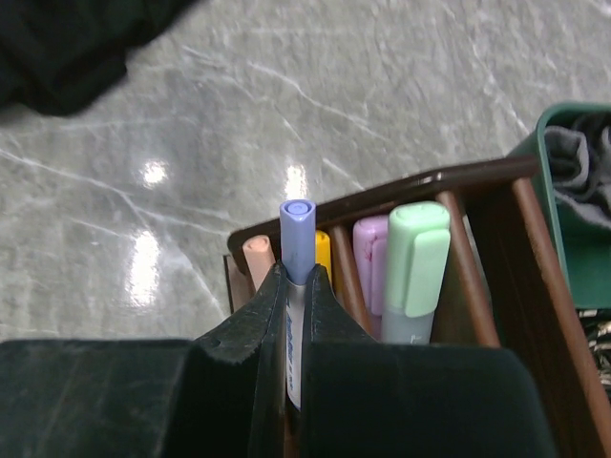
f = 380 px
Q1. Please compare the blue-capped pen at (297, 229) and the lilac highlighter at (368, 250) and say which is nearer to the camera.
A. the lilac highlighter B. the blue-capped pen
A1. B. the blue-capped pen

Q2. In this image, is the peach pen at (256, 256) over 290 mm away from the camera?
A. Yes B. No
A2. B. No

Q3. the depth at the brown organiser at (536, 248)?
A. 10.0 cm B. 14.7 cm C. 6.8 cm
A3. B. 14.7 cm

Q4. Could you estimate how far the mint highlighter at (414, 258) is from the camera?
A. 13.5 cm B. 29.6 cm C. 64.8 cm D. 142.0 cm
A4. A. 13.5 cm

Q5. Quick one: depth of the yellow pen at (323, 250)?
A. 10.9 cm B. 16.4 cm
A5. B. 16.4 cm

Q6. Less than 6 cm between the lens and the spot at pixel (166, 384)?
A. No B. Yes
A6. B. Yes

